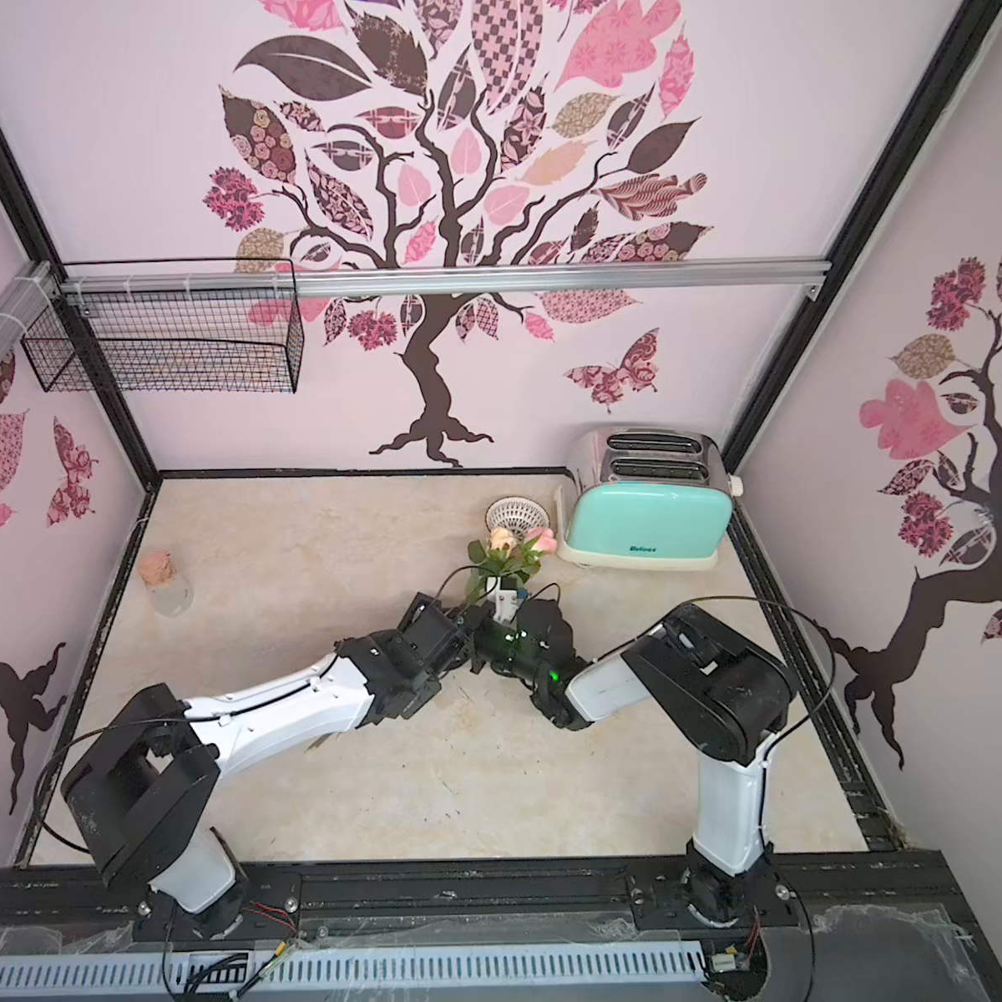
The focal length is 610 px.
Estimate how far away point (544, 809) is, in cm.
83.0
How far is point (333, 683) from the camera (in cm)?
56.5
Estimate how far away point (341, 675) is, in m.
0.578
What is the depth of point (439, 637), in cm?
66.0
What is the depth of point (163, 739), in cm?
48.9
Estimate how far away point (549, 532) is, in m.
1.001
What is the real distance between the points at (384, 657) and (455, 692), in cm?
34.7
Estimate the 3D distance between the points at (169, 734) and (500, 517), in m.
0.756
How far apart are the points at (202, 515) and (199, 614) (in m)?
0.226
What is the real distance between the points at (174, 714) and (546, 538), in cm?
66.5
